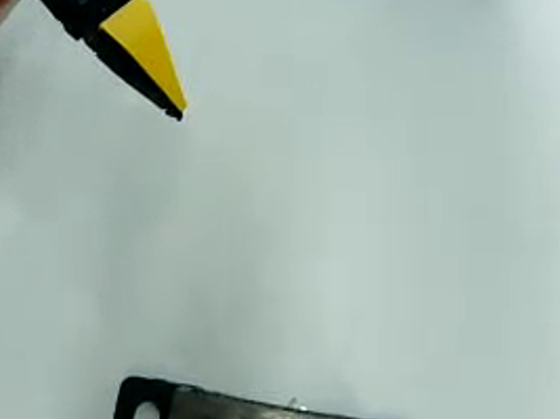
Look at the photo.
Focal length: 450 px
**What distance separates point (66,348) from the camera, in centimeters?**
It's roughly 18.4 cm from the lens.

**What's the depth of point (256,371) in this frame, in centimeters?**
Maybe 18.9 cm.

**Relative to the camera, is point (143,133) farther off than point (164,309)? True or false?**
true

**If I drew a straight line from point (256,371) to point (143,133), how long would it be, in centimeters?**
Estimated: 14.3 cm.

**distance camera point (523,283)
In centimeters, please.**
22.3 cm from the camera.

**Distance of point (519,340) from the lens, in centimeters?**
I'd estimate 20.8 cm.

**So how far is point (519,340) from point (164,309), in centimeters?**
That's roughly 18.6 cm.

